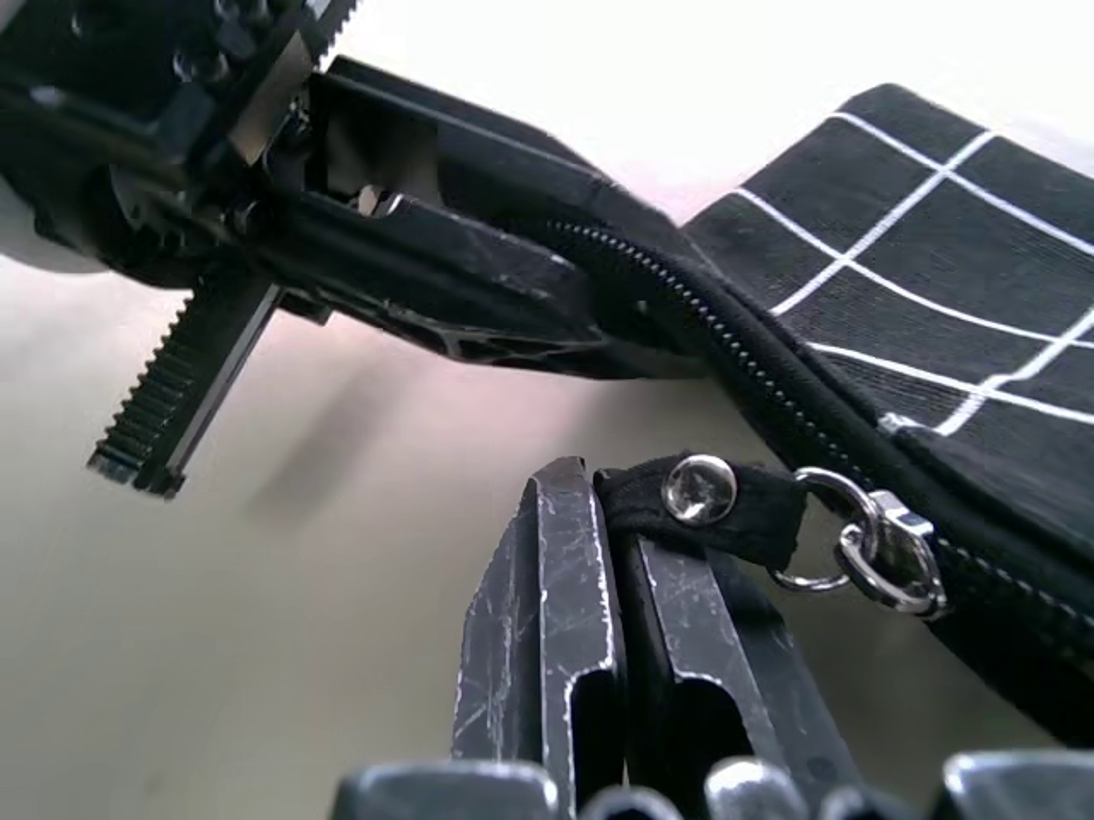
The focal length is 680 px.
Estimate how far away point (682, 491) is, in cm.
7.3
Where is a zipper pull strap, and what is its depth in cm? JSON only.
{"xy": [711, 499], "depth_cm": 7.2}
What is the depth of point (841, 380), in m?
0.08
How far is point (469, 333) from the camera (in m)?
0.10
